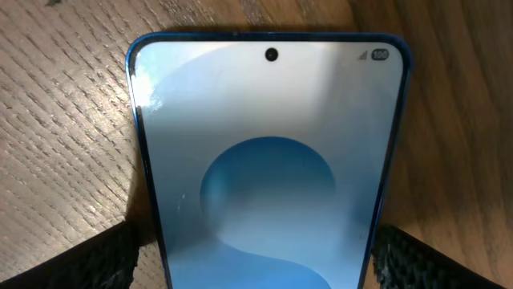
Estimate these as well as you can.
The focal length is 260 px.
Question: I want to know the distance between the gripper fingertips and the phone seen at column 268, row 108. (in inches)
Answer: 1.9 inches

